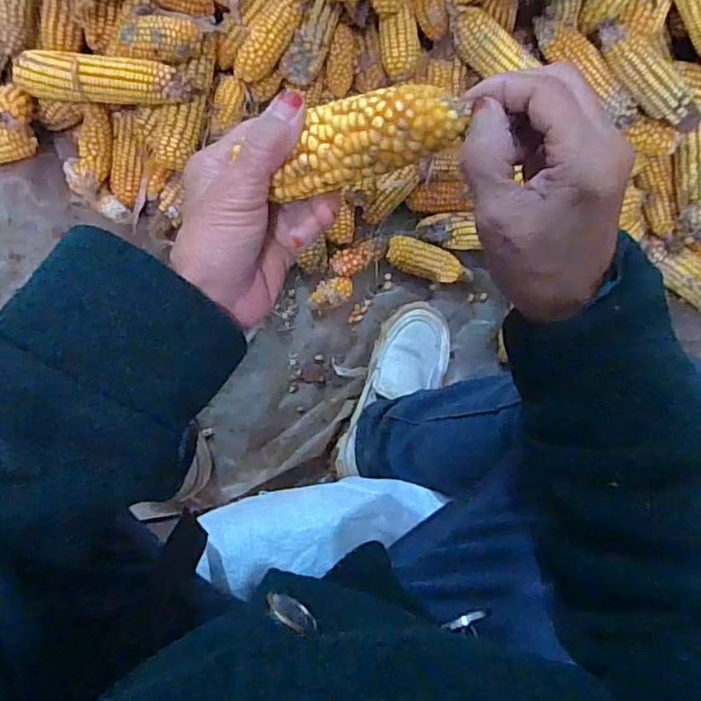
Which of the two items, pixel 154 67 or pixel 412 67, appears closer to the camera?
pixel 154 67

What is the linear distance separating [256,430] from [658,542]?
49.0 centimetres

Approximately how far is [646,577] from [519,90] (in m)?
0.253

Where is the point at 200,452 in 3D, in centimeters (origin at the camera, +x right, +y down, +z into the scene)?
(-18.4, 11.9, 71.7)

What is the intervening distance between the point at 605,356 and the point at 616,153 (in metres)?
0.132

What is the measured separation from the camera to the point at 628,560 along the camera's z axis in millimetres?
327

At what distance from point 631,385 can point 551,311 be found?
0.100 metres

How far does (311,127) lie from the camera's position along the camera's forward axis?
27.2 centimetres

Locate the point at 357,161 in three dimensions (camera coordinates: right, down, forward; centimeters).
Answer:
(0.3, -9.3, 27.1)

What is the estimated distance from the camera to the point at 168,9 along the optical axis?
0.567 metres

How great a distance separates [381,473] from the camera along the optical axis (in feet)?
2.032

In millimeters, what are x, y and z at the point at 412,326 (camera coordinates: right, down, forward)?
(74, -34, 711)

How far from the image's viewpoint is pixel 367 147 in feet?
0.870

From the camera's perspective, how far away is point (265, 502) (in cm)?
58.2

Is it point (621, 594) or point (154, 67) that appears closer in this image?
point (621, 594)

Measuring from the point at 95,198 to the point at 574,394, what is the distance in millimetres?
551

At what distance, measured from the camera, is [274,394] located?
73.1 centimetres

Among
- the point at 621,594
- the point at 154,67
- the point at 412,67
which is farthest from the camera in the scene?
the point at 412,67

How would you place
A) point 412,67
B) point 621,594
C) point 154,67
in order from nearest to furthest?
point 621,594
point 154,67
point 412,67

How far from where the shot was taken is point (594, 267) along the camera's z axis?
250 millimetres

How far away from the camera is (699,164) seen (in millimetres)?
655

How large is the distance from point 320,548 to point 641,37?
2.033ft
